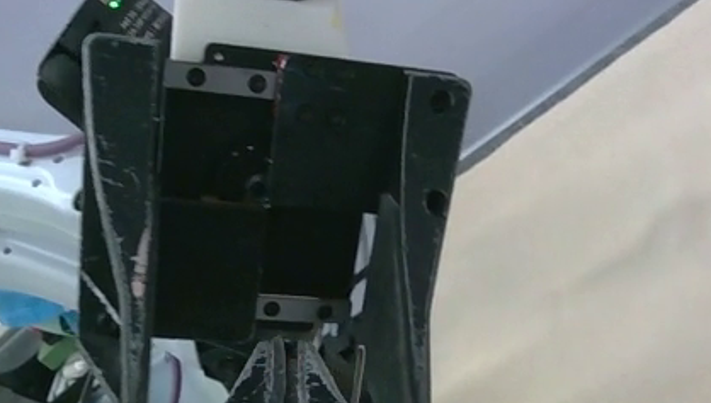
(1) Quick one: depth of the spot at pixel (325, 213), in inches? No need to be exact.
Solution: 10in
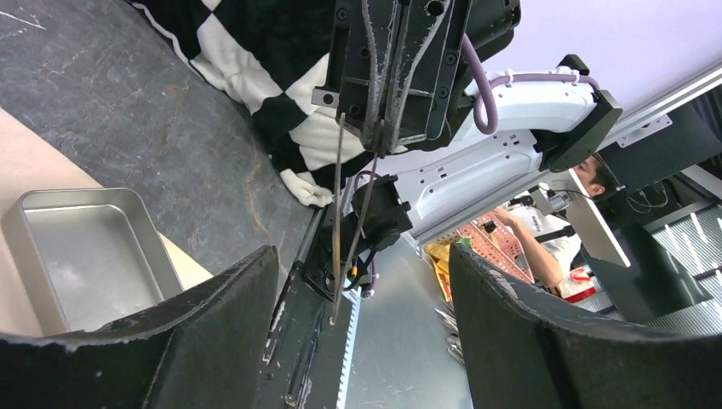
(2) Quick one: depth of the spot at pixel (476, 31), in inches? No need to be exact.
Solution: 10in
